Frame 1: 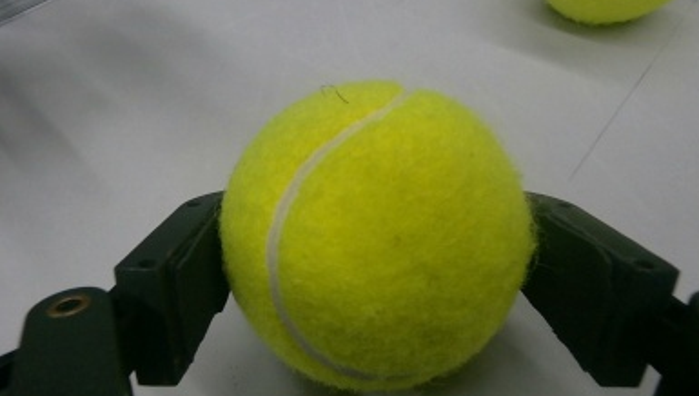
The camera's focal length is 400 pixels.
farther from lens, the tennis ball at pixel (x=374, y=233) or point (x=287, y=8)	Point (x=287, y=8)
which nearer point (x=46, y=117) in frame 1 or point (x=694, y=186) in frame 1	Point (x=694, y=186) in frame 1
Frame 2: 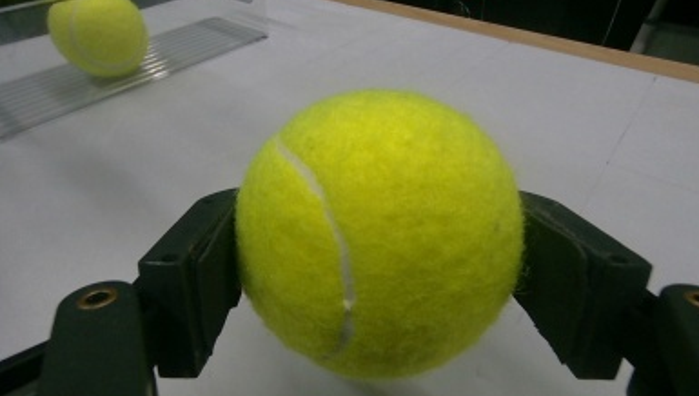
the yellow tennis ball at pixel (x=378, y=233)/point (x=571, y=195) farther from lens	Point (x=571, y=195)
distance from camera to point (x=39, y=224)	19.5 cm
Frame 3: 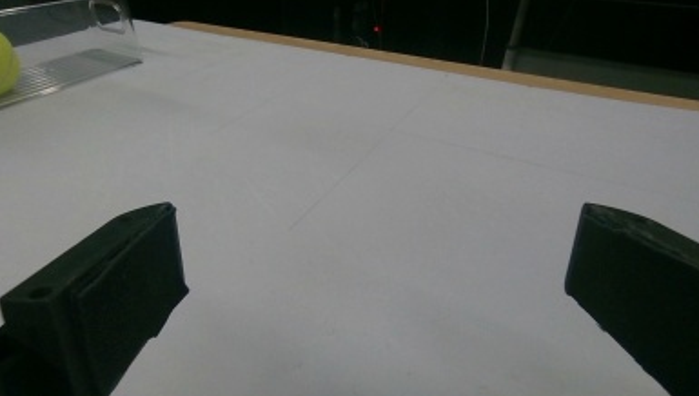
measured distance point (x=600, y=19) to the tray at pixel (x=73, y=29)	145.4 cm
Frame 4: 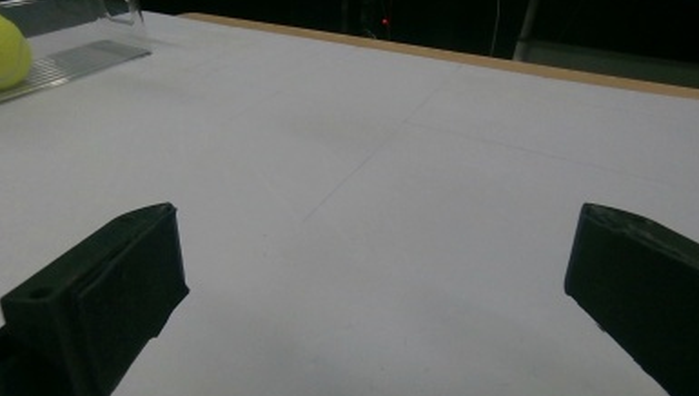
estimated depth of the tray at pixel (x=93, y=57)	38.2 cm
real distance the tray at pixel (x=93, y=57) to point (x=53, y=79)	4.3 cm
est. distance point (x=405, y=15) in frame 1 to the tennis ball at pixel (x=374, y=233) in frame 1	17.8 cm
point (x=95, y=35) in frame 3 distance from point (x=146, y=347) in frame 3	36.2 cm
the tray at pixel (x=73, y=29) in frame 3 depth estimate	36.5 cm
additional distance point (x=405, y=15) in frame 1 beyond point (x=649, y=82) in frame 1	4.4 cm
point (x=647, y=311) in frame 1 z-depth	6.5 cm
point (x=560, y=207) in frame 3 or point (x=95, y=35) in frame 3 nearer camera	Point (x=560, y=207) in frame 3
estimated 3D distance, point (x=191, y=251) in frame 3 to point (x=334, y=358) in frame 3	9.5 cm
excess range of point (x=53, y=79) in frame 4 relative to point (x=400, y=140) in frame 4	7.8 cm
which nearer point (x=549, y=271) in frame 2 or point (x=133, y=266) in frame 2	Point (x=549, y=271) in frame 2
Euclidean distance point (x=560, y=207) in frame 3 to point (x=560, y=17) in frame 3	137.9 cm
